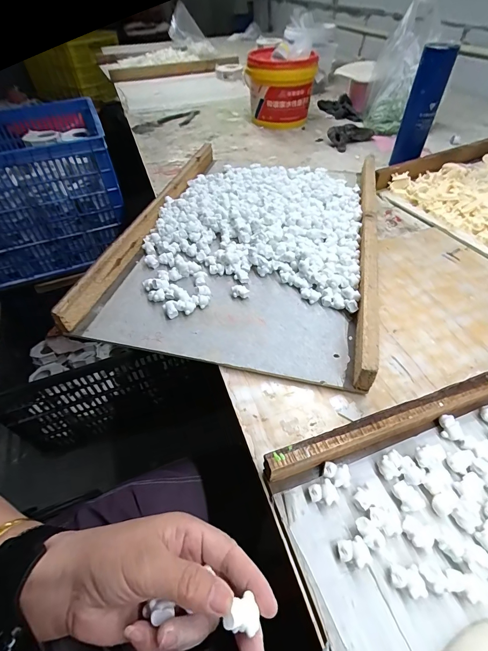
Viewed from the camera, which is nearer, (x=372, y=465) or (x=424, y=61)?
(x=372, y=465)

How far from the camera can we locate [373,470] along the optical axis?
0.31 metres

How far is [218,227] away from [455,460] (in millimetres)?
470

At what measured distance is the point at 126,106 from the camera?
104.9cm

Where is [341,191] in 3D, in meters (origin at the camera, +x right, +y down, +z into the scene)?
(0.196, -0.270, 0.647)

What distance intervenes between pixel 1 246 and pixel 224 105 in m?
0.85

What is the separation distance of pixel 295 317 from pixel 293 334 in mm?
30

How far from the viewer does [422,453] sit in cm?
29.9

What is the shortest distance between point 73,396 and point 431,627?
0.96m

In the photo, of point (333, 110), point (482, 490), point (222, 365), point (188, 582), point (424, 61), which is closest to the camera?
point (188, 582)

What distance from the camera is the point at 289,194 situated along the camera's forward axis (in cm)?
62.6

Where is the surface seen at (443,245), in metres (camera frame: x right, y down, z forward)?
(0.348, -0.140, 0.562)

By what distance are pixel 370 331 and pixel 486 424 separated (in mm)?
149

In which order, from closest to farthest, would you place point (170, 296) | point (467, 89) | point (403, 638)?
point (403, 638), point (170, 296), point (467, 89)

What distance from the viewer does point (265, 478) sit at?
1.025 feet

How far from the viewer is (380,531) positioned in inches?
10.68

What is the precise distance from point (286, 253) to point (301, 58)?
0.72 metres

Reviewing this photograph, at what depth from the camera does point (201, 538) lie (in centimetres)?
22.9

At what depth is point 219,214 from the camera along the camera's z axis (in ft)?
1.90

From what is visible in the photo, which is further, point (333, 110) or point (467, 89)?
point (467, 89)

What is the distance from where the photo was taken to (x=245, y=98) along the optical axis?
110.8 centimetres

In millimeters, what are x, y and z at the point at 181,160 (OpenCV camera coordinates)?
(-162, -427, 833)
